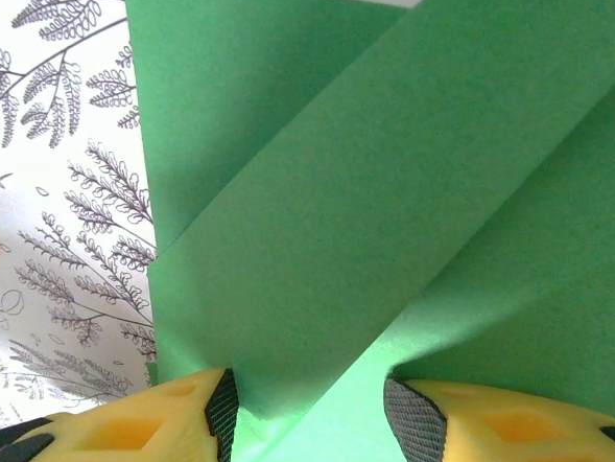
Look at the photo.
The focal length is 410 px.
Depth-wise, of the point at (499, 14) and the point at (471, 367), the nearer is the point at (499, 14).
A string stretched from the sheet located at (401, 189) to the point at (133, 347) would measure 10.3 centimetres.
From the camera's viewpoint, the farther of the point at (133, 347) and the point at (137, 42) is the point at (133, 347).
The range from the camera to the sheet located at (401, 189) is 6.2 centimetres.
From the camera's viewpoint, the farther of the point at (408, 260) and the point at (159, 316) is the point at (159, 316).
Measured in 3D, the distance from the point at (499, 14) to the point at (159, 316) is 9.5 centimetres.
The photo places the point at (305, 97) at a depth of 6.5 centimetres.
